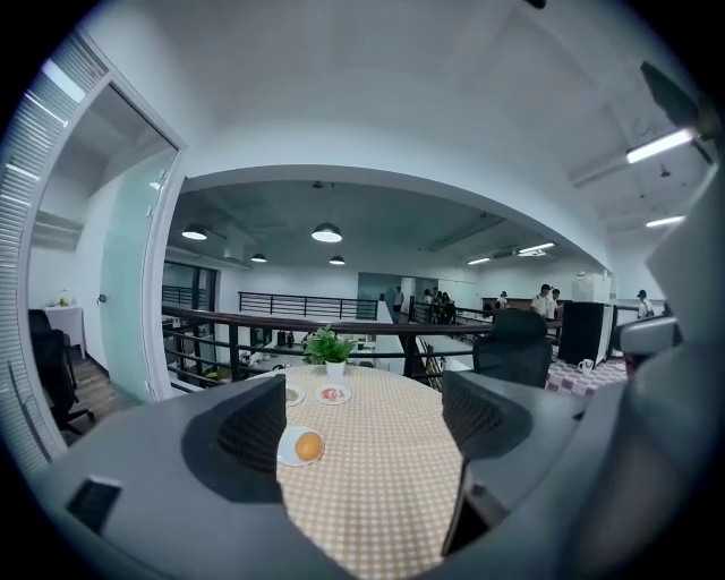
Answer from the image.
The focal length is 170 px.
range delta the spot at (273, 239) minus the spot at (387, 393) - 17.9 feet
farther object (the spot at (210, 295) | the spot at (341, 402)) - the spot at (210, 295)
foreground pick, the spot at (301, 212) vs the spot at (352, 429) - the spot at (352, 429)
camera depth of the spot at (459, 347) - 13.6 feet
